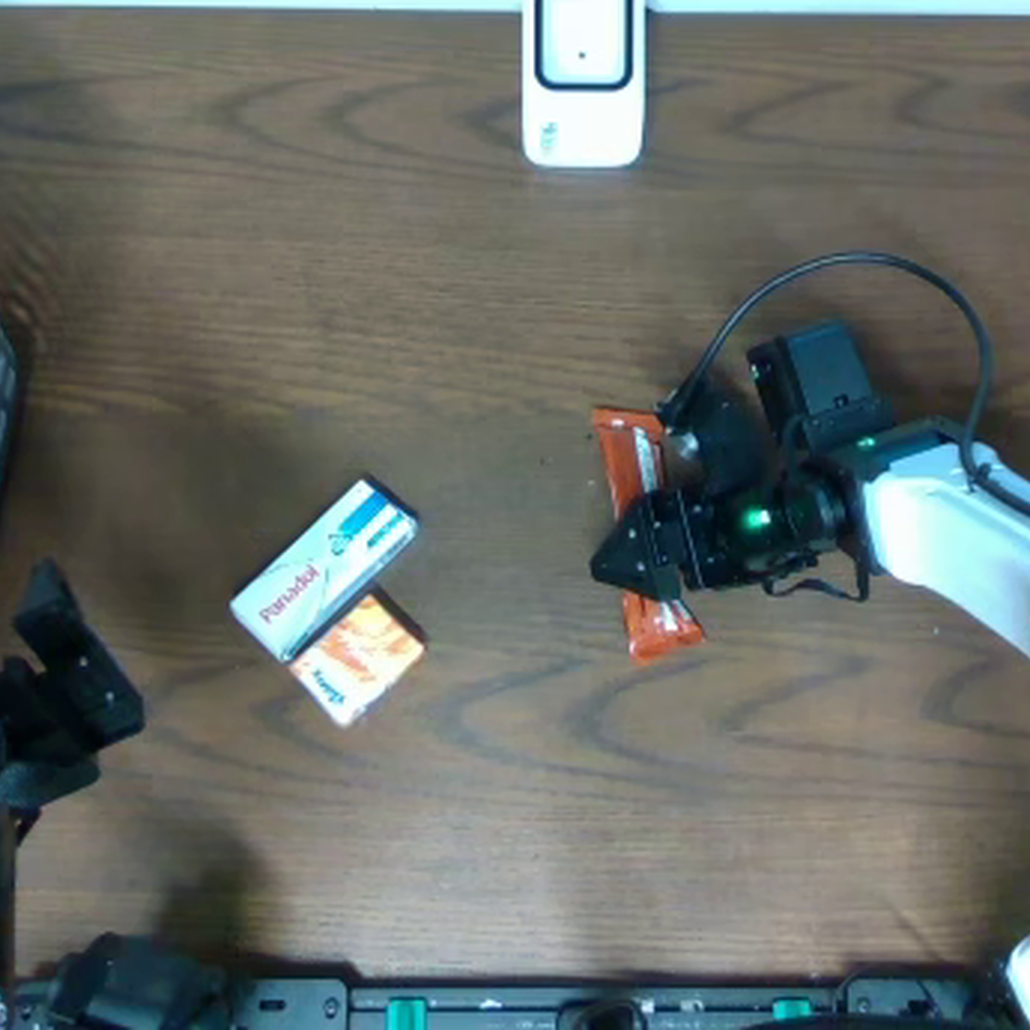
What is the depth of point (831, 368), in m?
0.750
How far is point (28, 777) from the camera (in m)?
0.520
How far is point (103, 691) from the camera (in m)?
0.532
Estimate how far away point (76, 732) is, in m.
0.528
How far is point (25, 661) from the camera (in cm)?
50.0
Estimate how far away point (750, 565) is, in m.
0.826
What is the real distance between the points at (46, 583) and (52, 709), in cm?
6.0
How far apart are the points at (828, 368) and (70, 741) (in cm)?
44.2
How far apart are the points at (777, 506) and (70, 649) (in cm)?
42.2
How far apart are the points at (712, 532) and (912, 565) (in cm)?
19.1
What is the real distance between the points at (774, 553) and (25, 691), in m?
0.454
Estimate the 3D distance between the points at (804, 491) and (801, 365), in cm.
7.7
